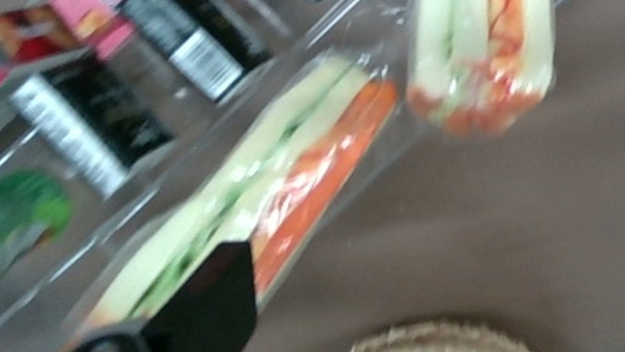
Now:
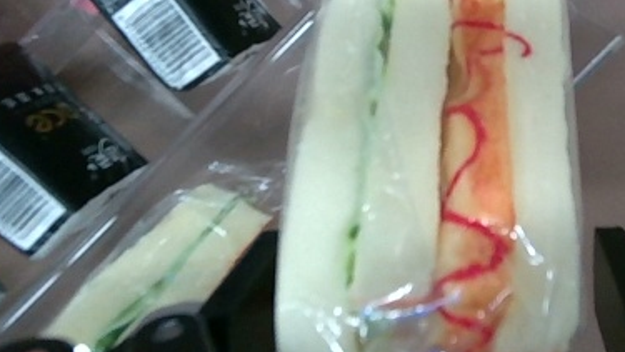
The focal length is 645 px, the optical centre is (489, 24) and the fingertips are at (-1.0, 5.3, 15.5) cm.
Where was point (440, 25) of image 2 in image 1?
out of view
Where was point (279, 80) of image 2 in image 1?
[369, 1]
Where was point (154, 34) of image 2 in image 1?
out of view
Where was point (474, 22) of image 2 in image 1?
out of view
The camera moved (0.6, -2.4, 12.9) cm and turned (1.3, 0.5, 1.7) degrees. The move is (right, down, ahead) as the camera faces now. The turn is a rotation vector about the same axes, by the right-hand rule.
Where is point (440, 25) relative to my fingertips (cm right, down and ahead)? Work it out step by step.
Same point in image 1: out of view, so can't triangulate
Estimated depth ~ 13.6 cm
Right of the camera = (x - centre x) * depth / focal length = (440 - 489) * 13.6 / 645 = -1.0 cm
Down from the camera = (y - centre y) * depth / focal length = (25 - 24) * 13.6 / 645 = 0.0 cm
From the fingertips = (right, down, depth) - fingertips = (-1.0, 0.0, 13.6) - (-1.0, 5.3, 15.5) = (0.0, -5.3, -1.9) cm
Between the fingers? no
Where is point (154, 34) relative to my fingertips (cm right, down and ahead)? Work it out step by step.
Same point in image 1: out of view, so can't triangulate
Estimated depth ~ 20.4 cm
Right of the camera = (x - centre x) * depth / focal length = (154 - 489) * 20.4 / 645 = -10.6 cm
Down from the camera = (y - centre y) * depth / focal length = (34 - 24) * 20.4 / 645 = 0.3 cm
From the fingertips = (right, down, depth) - fingertips = (-10.6, 0.3, 20.4) - (-1.0, 5.3, 15.5) = (-9.6, -5.0, 4.9) cm
Between the fingers? no
